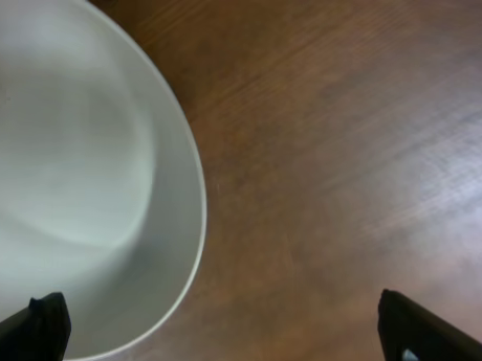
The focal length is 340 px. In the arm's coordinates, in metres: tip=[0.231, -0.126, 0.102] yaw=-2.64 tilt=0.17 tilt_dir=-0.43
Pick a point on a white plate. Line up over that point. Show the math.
White plate: at (45, 187)
Where the gripper would land: (236, 191)
Error right in the picture ≈ -0.122 m
Error up in the picture ≈ -0.002 m
Picture right, in the arm's axes = (cos(yaw), sin(yaw)) = (cos(-2.64), sin(-2.64)) = (-0.877, -0.481)
Picture up, in the arm's axes = (-sin(yaw), cos(yaw)) = (0.481, -0.877)
Move = error right × picture right + error up × picture up = -0.122 × (-0.877, -0.481) + (-0.002) × (0.481, -0.877) = (0.106, 0.060) m
New position = tip + move = (0.231, -0.126) + (0.106, 0.060) = (0.337, -0.066) m
Distance to move = √(0.106² + 0.060²) = 0.122 m
Already lined up (within 0.02 m)? 0.122 ≥ 0.02, so no
